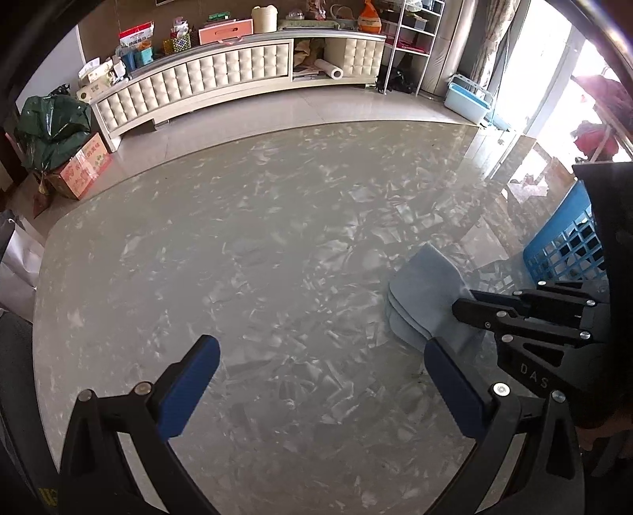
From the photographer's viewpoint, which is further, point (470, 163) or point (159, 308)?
point (470, 163)

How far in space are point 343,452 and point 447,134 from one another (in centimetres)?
42.3

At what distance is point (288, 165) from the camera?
0.235m

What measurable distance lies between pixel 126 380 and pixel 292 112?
1239 mm

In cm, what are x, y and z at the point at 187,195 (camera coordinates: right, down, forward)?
(-13.2, -7.0, 20.9)

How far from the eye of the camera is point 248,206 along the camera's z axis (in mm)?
207

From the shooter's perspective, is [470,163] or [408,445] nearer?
[408,445]

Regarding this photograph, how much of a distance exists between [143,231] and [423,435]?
293 mm

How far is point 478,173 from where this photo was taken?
272 mm

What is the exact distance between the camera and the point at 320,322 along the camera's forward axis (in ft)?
0.540

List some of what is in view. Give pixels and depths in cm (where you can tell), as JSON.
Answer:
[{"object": "cloth", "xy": [425, 292], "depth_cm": 17.7}, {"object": "wire shelf", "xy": [411, 44]}, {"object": "cardboard box", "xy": [81, 170]}, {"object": "light-blue tub", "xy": [467, 98], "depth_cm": 114.3}, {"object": "long white cabinet", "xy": [237, 79], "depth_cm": 92.6}]

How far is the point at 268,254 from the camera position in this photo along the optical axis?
0.186 m

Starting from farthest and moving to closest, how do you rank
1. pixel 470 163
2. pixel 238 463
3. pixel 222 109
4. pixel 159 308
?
pixel 222 109 → pixel 470 163 → pixel 159 308 → pixel 238 463

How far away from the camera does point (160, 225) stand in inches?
7.50

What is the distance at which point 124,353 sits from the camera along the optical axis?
136 millimetres

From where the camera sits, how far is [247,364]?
5.76 inches

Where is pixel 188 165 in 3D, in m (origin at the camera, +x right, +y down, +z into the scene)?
(-0.149, -0.114, 0.229)

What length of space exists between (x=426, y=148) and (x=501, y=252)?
0.167 meters
